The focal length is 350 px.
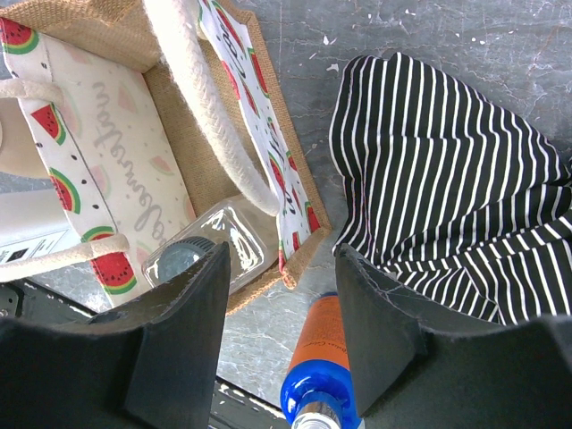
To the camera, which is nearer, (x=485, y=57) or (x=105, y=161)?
(x=105, y=161)

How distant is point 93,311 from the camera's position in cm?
42.0

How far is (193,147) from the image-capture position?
35.7cm

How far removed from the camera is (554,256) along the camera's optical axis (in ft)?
0.794

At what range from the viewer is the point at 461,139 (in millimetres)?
257

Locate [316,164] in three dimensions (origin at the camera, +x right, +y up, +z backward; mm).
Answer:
(30, 49, -336)

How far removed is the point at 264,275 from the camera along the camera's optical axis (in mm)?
199

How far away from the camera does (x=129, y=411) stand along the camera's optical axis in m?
0.060

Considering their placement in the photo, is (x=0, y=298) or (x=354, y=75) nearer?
(x=354, y=75)

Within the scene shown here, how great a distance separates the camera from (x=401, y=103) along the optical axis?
0.868 feet

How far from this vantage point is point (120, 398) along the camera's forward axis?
0.057 meters

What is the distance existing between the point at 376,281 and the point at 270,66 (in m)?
0.275

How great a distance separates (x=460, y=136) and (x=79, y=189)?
0.279 meters

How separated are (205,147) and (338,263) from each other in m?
0.254

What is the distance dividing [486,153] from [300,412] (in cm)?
22.1

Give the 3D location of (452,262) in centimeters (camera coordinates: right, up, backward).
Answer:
(13.5, -3.8, -28.1)

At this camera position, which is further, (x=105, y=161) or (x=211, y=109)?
(x=105, y=161)
